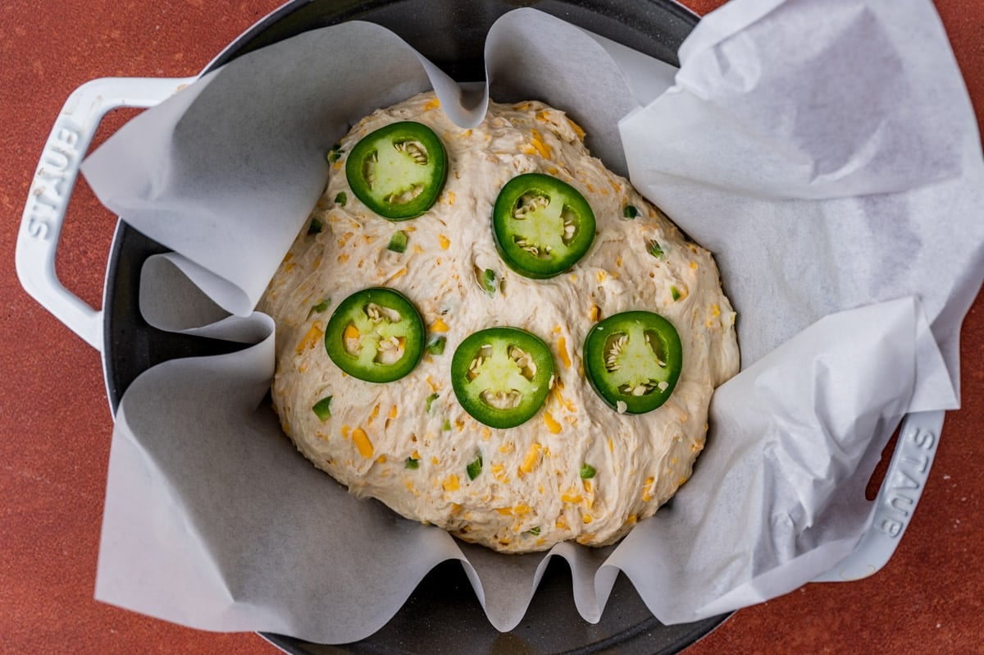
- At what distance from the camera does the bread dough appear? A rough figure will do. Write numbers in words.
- Four hundred nine millimetres
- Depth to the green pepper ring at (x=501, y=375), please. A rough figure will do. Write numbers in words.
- Three hundred ninety-nine millimetres
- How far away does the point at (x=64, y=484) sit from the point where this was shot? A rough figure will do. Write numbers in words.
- Five hundred twenty-four millimetres
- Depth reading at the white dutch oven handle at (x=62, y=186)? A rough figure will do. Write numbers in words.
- Three hundred ninety-two millimetres
